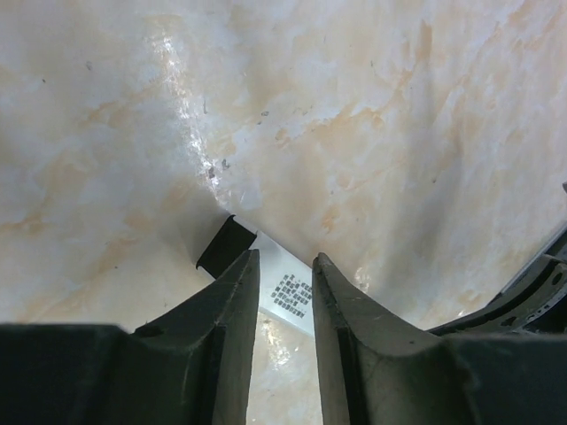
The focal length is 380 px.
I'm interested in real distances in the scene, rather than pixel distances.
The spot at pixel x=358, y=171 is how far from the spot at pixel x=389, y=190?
The distance is about 3.4 centimetres.
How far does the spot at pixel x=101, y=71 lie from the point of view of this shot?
Close to 12.4 centimetres.
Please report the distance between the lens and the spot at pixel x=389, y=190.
Roughly 23.6 centimetres.
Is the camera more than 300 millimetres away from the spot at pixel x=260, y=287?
no
